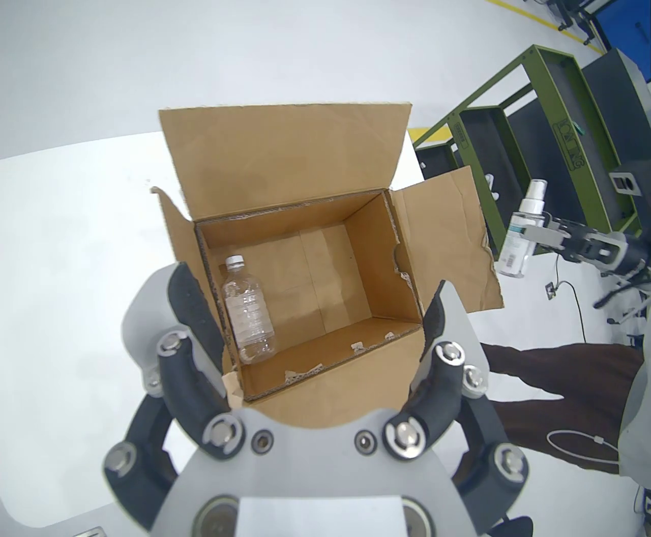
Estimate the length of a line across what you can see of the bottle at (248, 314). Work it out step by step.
True size ≈ 18.4 cm
Opposite edges: (232, 256), (261, 360)
Size in the image = √((261 − 232)² + (360 − 256)²) = 108 px
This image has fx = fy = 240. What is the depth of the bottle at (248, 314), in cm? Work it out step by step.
Depth = focal length × true size / size in the image = 240 × 18.4 / 108 = 40.9 cm
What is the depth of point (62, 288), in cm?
36.3
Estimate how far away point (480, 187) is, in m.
0.986
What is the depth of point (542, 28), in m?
2.585
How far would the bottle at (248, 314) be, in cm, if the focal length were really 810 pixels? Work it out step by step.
Depth = focal length × true size / size in the image = 810 × 18.4 / 108 = 138.0 cm
